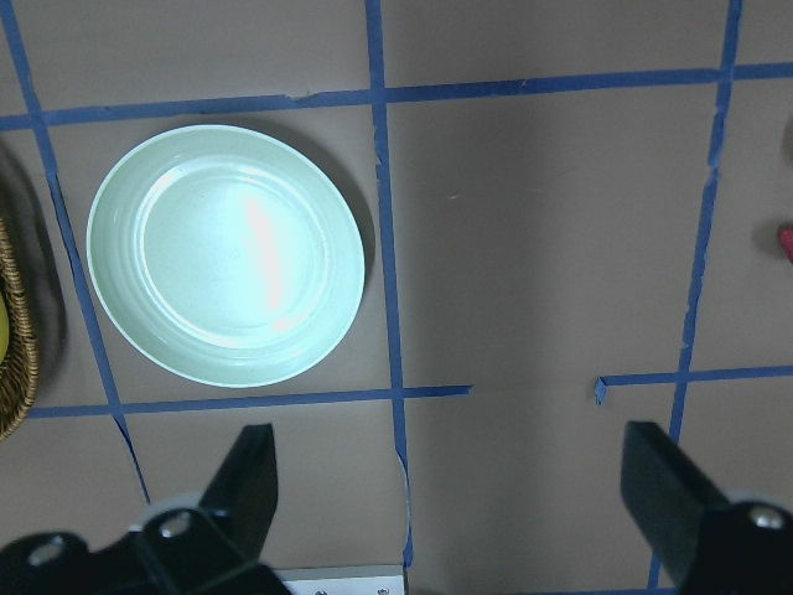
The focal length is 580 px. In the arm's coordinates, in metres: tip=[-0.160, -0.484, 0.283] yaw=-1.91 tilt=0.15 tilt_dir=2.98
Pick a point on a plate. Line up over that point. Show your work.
Plate: at (227, 254)
Where the gripper would land: (419, 212)
Error right in the picture ≈ -0.143 m
Error up in the picture ≈ -0.027 m
Picture right, in the arm's axes = (cos(yaw), sin(yaw)) = (cos(-1.91), sin(-1.91)) = (-0.333, -0.943)
Picture up, in the arm's axes = (-sin(yaw), cos(yaw)) = (0.943, -0.333)
Move = error right × picture right + error up × picture up = -0.143 × (-0.333, -0.943) + (-0.027) × (0.943, -0.333) = (0.022, 0.144) m
New position = tip + move = (-0.160, -0.484) + (0.022, 0.144) = (-0.138, -0.340) m
Distance to move = √(0.022² + 0.144²) = 0.146 m
Already lined up (within 0.02 m)? 0.146 ≥ 0.02, so no
